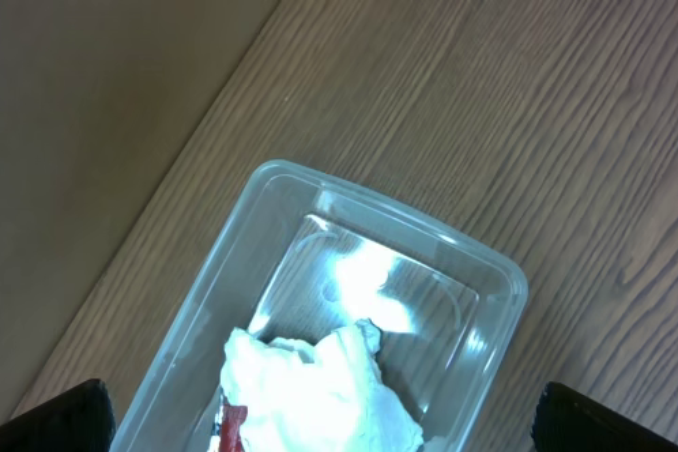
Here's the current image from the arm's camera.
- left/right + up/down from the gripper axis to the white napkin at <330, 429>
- right by 5mm, then down by 180mm
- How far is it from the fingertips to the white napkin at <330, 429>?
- about 240mm
